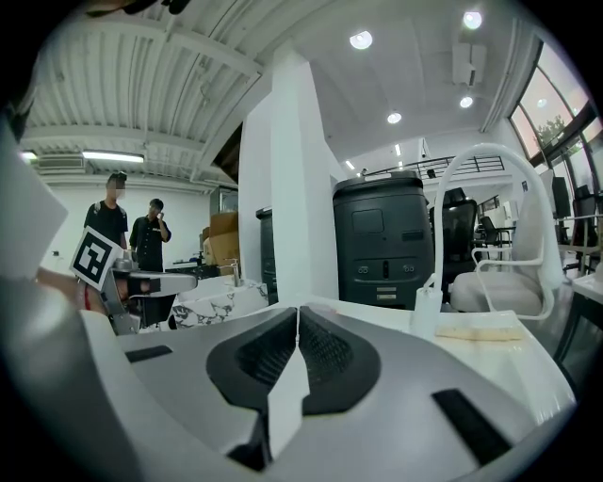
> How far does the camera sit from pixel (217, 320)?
The z-distance from the camera to pixel (217, 320) is 0.517 m.
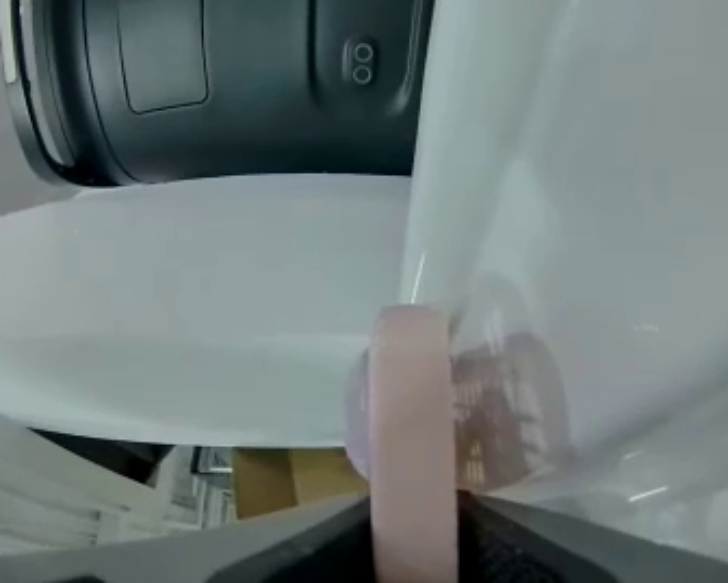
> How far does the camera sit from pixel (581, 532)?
The z-distance from the camera to pixel (581, 532) is 0.058 m.
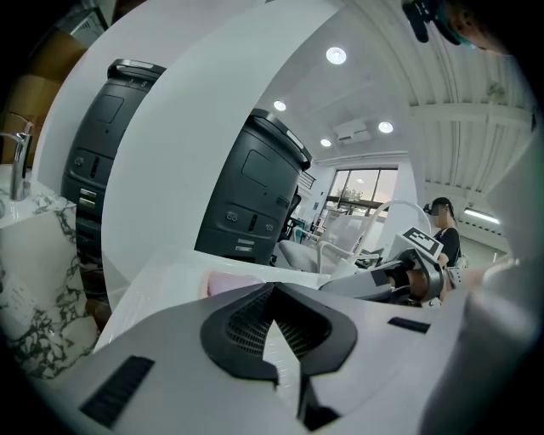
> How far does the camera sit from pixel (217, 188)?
The z-distance from the camera to pixel (217, 188) is 0.489 m.
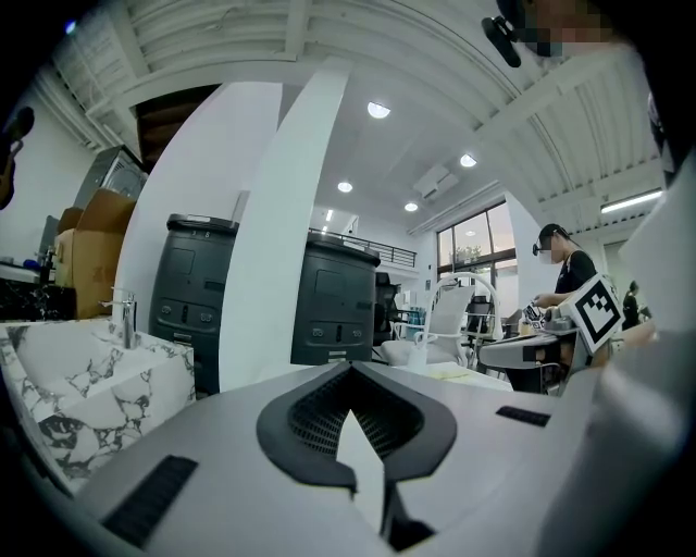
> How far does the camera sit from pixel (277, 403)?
The z-distance from the camera to pixel (277, 403) is 0.058 m.
